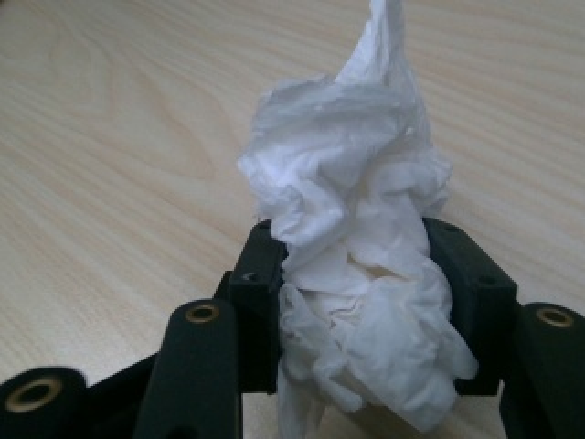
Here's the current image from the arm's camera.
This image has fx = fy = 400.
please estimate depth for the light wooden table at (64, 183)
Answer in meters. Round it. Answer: The light wooden table at (64, 183) lies at roughly 0.15 meters from the camera.
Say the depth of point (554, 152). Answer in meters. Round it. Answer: Seen from the camera, point (554, 152) lies at a depth of 0.13 meters.
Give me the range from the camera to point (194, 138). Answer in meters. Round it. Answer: Point (194, 138) lies at roughly 0.15 meters from the camera.
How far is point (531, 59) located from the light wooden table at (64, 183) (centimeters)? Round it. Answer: From point (531, 59) to the light wooden table at (64, 183) it is 19 centimeters.
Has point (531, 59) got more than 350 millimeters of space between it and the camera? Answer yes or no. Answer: no
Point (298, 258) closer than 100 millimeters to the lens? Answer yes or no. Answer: yes
